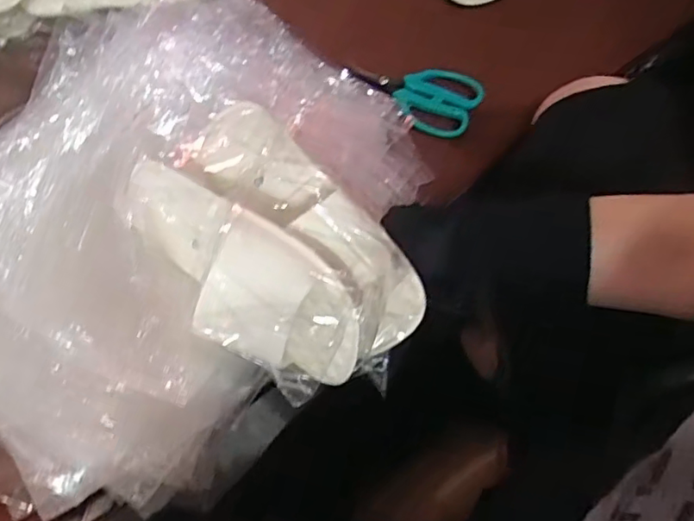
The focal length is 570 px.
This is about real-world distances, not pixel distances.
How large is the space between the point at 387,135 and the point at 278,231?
210mm

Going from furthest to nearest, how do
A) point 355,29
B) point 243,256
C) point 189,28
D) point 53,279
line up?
point 355,29, point 189,28, point 53,279, point 243,256

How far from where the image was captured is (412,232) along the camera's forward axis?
485 millimetres

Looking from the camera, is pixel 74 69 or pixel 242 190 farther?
pixel 74 69

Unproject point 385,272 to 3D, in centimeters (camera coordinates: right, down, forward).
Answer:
(2.8, 0.9, 44.8)

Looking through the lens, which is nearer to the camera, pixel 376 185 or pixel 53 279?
pixel 53 279

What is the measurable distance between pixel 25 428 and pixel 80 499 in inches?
3.07

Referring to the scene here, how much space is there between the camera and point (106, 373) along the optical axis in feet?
1.446

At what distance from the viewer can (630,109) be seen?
0.813 metres

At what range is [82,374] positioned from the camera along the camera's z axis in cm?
44.1

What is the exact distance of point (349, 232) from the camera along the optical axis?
0.439 metres

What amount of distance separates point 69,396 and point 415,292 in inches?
11.39

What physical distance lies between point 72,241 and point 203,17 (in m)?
0.252

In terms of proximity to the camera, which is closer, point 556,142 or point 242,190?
point 242,190

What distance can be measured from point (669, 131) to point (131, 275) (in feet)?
2.361

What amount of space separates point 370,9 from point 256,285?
0.481 m

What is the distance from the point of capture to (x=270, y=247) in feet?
1.372

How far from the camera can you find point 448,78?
63.8cm

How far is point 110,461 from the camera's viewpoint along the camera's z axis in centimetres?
41.3

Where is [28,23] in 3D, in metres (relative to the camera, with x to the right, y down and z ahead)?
(-0.362, -0.270, 0.611)

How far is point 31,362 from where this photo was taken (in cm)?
44.5

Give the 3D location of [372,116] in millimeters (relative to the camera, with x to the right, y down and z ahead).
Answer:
(24, -148, 595)

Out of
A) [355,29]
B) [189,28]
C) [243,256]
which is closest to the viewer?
[243,256]
